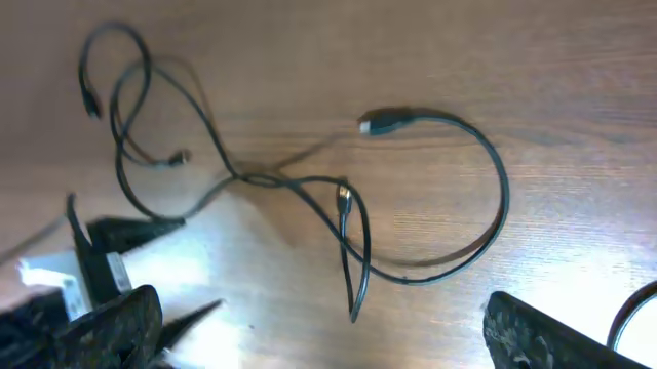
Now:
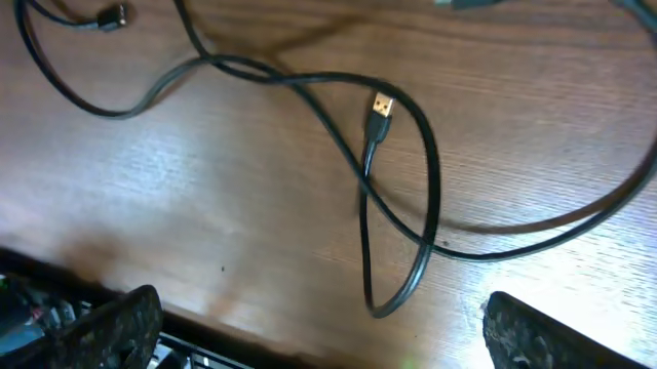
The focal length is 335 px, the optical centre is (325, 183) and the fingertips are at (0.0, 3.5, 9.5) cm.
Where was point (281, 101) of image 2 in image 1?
[284, 197]
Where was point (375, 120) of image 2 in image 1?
[341, 201]
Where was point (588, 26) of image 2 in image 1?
[446, 135]
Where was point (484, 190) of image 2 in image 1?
[417, 236]
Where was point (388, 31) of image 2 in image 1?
[342, 149]
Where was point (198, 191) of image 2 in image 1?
[231, 266]
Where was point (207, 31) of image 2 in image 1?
[236, 160]
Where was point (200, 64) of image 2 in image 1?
[232, 181]
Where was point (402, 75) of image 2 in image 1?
[353, 173]
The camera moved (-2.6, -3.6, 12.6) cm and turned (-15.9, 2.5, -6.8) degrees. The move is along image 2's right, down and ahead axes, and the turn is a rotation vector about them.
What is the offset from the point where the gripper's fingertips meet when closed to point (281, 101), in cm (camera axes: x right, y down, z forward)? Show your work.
In image 1: (284, 197)
Lens distortion: small
With the camera's turn undone = (284, 197) rotated by (15.9, -2.5, 6.8) degrees = (272, 96)
Disparity in x = 272 - 281 = -9 px, too small to triangulate
Estimated depth ≈ 24.4 cm
Right of the camera = (x - centre x) × depth / focal length = (281 - 325) × 24.4 / 335 = -3.2 cm
Down from the camera = (y - centre y) × depth / focal length = (101 - 183) × 24.4 / 335 = -6.0 cm
From the fingertips = (right, down, depth) - fingertips = (-3.2, -6.0, 24.4) - (0.0, 3.5, 9.5) = (-3.2, -9.5, 14.9) cm
If I closed now, would that point be between the fingertips? no
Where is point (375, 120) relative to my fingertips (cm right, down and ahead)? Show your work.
In image 1: (341, 201)
Lens distortion: small
With the camera's turn undone = (341, 201) rotated by (15.9, -2.5, 6.8) degrees = (330, 108)
Disparity in x = 330 - 375 = -45 px
Pixels from centre = 330 - 325 = 5 px
Depth = (focal length × move right - pixels from centre × move ahead) / disparity = (335 × (-2.6) - 5 × 12.6) / (-45) = (-871 - 63) / (-45) = -934 / (-45) = 20.8 cm
Right of the camera = (x - centre x) × depth / focal length = (375 - 325) × 20.8 / 335 = 3.1 cm
Down from the camera = (y - centre y) × depth / focal length = (120 - 183) × 20.8 / 335 = -3.9 cm
From the fingertips = (right, down, depth) - fingertips = (3.1, -3.9, 20.8) - (0.0, 3.5, 9.5) = (3.1, -7.4, 11.3) cm
If I closed now, would that point be between the fingertips? no
